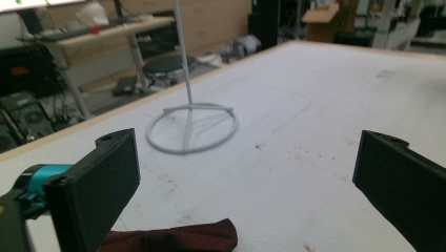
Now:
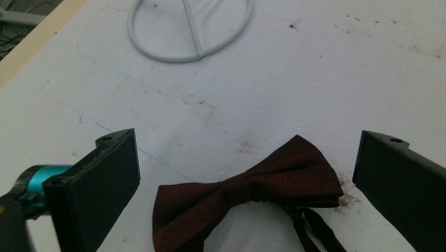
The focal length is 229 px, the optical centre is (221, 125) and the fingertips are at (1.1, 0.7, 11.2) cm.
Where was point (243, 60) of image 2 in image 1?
[213, 160]
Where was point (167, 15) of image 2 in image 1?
[178, 124]
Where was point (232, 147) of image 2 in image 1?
[176, 217]
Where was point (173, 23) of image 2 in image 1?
[178, 129]
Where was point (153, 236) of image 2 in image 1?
out of view
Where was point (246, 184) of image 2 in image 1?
[163, 235]
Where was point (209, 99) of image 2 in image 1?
[177, 180]
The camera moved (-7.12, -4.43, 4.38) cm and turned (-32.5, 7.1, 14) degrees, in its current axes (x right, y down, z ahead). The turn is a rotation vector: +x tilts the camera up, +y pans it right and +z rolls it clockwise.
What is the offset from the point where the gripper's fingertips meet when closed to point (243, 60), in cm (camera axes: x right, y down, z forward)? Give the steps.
Same point in image 1: (213, 160)
Lens distortion: small
Without the rotation = (213, 160) rotated by (32.5, -7.1, -14) degrees = (174, 30)
Parallax in x = 174 - 243 = -69 px
Pixels from centre = 174 - 221 = -47 px
Depth = (focal length * move right - pixels from centre * move ahead) / parallax = (229 * (-7.12) - (-47) * 4.38) / (-69) = (-1630.48 - (-205.86)) / (-69) = -1424.62 / (-69) = 20.6 cm
Right of the camera = (x - centre x) * depth / focal length = (243 - 221) * 20.6 / 229 = 2.0 cm
Down from the camera = (y - centre y) * depth / focal length = (60 - 125) * 20.6 / 229 = -5.8 cm
Offset = (right, down, depth) - fingertips = (2.0, -5.8, 20.6) - (1.1, 0.7, 11.2) = (0.9, -6.5, 9.4) cm
Between the fingers? no
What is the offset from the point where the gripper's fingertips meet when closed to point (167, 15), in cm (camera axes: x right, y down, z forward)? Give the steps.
Same point in image 1: (178, 124)
Lens distortion: small
Without the rotation = (178, 124) rotated by (32.5, -7.1, -14) degrees = (120, -5)
Parallax in x = 120 - 167 = -47 px
Pixels from centre = 120 - 221 = -101 px
Depth = (focal length * move right - pixels from centre * move ahead) / parallax = (229 * (-7.12) - (-101) * 4.38) / (-47) = (-1630.48 - (-442.38)) / (-47) = -1188.1 / (-47) = 25.3 cm
Right of the camera: about -6.0 cm
Down from the camera: about -12.3 cm
Offset = (right, down, depth) - fingertips = (-6.0, -12.3, 25.3) - (1.1, 0.7, 11.2) = (-7.1, -13.0, 14.1) cm
Between the fingers? no
